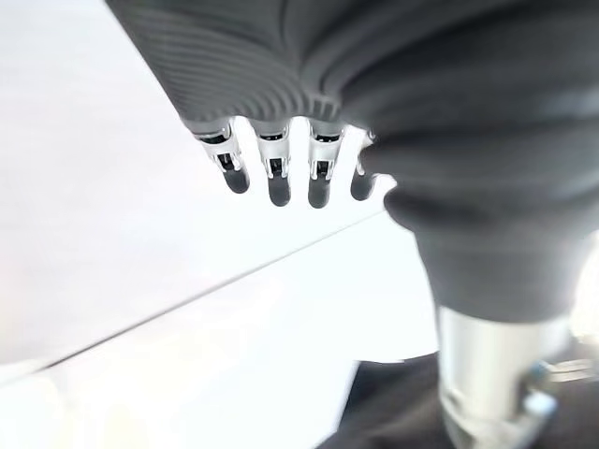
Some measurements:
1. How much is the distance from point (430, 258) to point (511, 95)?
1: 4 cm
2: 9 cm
1: 4 cm
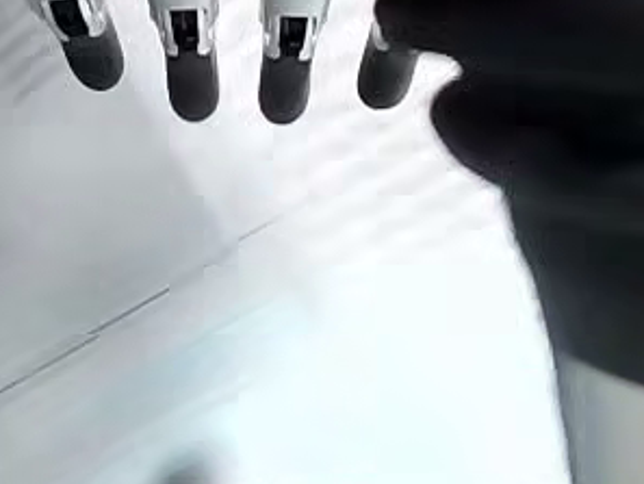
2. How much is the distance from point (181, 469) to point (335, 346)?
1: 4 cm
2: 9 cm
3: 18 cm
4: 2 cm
2: 9 cm
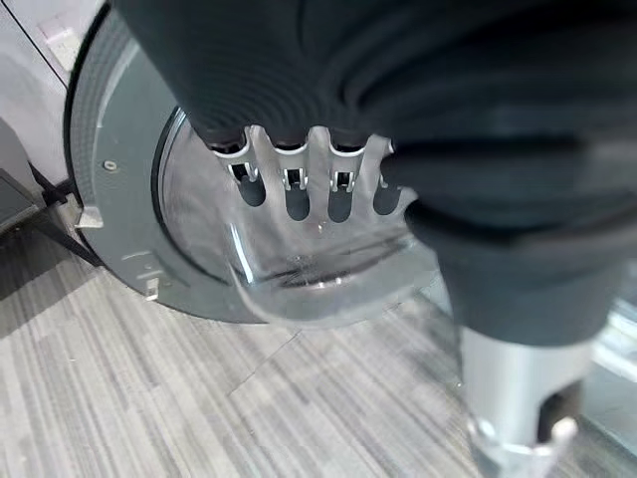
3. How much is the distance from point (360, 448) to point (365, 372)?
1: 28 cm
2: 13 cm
2: 13 cm
